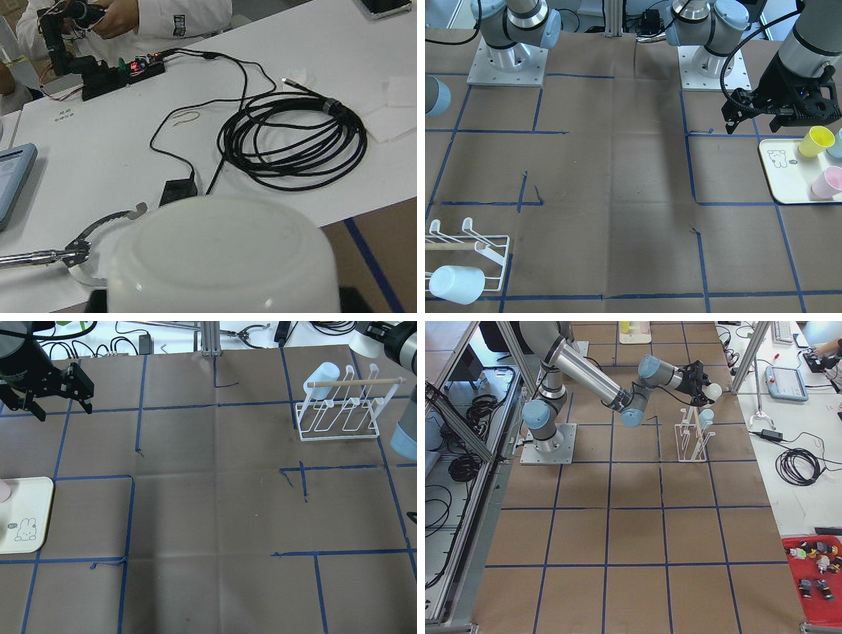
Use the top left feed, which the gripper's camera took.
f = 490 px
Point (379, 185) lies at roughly 66.8 cm from the camera.
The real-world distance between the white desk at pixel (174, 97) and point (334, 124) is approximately 34.7 cm.
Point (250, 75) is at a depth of 96.2 cm.
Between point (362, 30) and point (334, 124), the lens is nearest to point (334, 124).
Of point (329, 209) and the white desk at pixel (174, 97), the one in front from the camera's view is point (329, 209).
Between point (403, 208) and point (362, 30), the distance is 53.0 cm.
